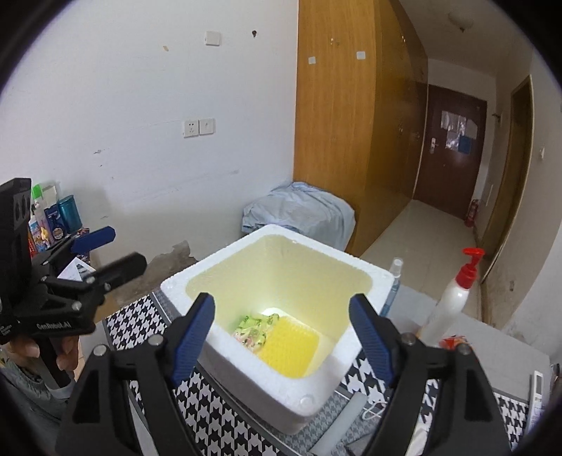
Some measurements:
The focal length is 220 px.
Find the depth of point <431, 183>. [metres] Answer: 2.822
Would you say point <247, 241> or point <346, 185> is farther from the camera? Answer: point <346, 185>
Quick sanity check: point <160, 238> more than 0.8m out from the camera? Answer: Yes
the depth at point <228, 105>, in metres? Answer: 0.996
